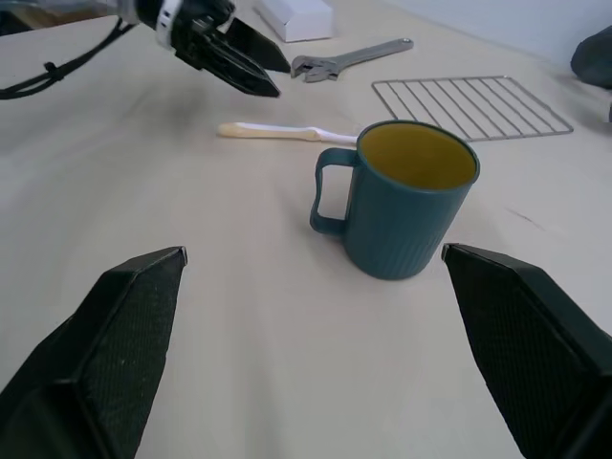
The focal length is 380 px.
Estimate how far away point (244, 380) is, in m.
0.238
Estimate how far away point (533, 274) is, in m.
0.072
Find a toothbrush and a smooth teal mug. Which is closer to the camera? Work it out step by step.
Toothbrush: at (230, 129), depth ≈ 41.1 cm
Smooth teal mug: at (400, 214), depth ≈ 24.3 cm
Compare the depths: 24.3 < 41.1
Answer: smooth teal mug
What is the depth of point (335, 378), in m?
0.241
